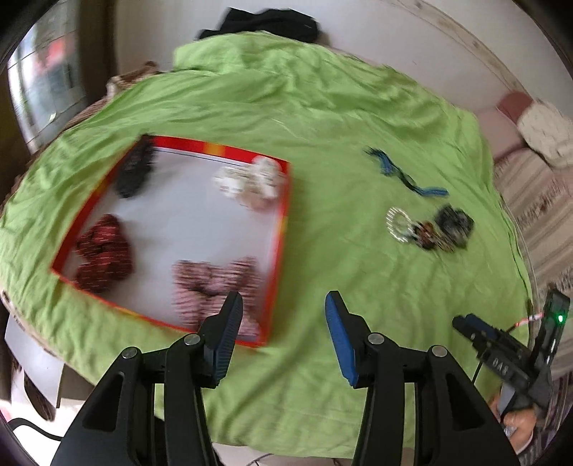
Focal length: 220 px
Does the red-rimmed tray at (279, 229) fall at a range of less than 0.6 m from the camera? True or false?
True.

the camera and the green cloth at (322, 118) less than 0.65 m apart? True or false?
True.

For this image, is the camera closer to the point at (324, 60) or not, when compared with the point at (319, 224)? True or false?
False.

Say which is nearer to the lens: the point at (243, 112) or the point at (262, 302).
The point at (262, 302).

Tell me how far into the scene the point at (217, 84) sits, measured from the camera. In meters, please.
Around 0.427 m.

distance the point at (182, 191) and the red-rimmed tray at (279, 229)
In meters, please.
Around 0.147 m.

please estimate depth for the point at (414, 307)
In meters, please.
Around 0.255 m.

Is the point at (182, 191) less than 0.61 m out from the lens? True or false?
True.

